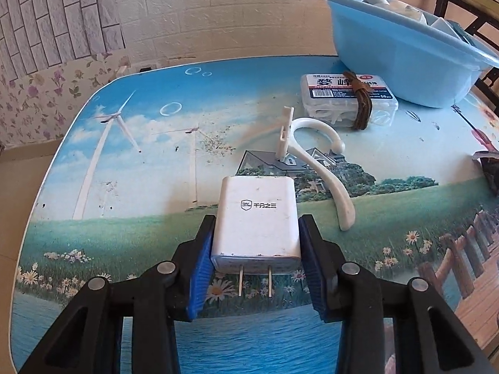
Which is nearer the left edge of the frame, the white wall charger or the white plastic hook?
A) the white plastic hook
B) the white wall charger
B
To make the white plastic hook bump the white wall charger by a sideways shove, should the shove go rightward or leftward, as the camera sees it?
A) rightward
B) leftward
B
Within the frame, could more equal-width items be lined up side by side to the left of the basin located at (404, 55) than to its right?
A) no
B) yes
B
